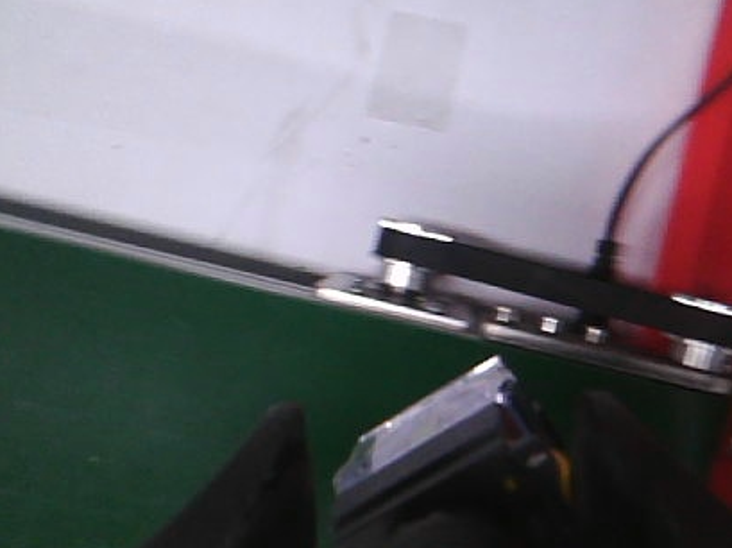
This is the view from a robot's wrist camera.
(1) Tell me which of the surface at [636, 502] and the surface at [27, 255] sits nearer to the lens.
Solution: surface at [636, 502]
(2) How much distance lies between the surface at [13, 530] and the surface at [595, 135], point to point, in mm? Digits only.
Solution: 224
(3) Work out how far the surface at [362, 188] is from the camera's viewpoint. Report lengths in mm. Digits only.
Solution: 319
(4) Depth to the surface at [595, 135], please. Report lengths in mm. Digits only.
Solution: 313
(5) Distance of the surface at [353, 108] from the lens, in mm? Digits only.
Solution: 318
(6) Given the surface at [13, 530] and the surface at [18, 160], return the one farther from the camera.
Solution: surface at [18, 160]
